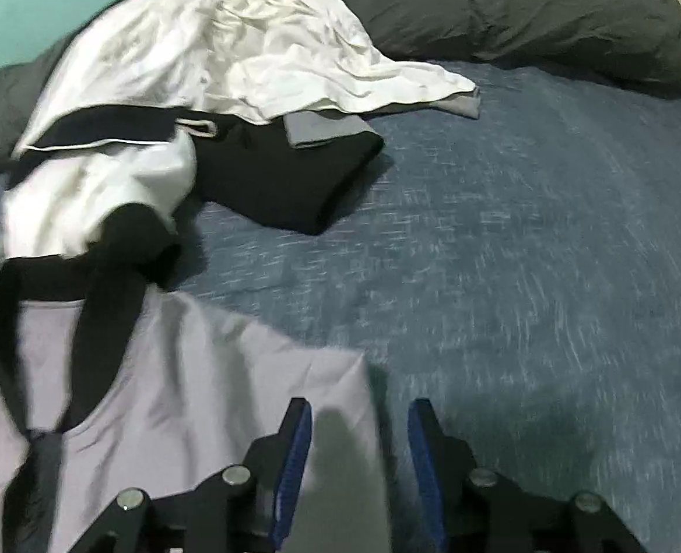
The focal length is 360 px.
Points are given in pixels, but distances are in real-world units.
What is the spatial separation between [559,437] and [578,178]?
8.91 inches

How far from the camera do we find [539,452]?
139 millimetres

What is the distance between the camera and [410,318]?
19.4cm

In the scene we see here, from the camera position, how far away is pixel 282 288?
0.216 meters

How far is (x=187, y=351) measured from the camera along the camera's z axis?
0.554ft

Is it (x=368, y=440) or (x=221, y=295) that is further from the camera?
(x=221, y=295)

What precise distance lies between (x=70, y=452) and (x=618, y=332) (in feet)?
1.125

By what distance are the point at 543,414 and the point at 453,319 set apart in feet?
0.235

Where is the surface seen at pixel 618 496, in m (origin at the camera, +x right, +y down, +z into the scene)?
(0.141, 0.107, 0.114)

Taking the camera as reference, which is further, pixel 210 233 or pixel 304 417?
pixel 210 233

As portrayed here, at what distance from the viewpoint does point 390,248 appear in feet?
0.742

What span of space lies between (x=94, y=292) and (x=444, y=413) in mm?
208

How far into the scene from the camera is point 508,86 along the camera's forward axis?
369 millimetres

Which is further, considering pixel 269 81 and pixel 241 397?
pixel 269 81

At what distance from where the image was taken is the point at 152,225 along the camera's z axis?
206mm

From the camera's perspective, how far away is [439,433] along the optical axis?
9.2 centimetres

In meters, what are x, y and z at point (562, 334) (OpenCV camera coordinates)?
(0.127, 0.030, 0.176)

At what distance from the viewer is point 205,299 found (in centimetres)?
21.9

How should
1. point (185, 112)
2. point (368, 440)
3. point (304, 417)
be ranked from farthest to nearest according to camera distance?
point (185, 112)
point (368, 440)
point (304, 417)

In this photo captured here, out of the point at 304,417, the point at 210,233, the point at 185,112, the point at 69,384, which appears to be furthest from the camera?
the point at 185,112

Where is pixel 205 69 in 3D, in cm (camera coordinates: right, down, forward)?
(-14.5, -22.5, 32.0)

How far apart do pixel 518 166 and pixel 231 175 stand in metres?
0.240

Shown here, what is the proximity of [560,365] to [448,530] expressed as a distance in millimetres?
144
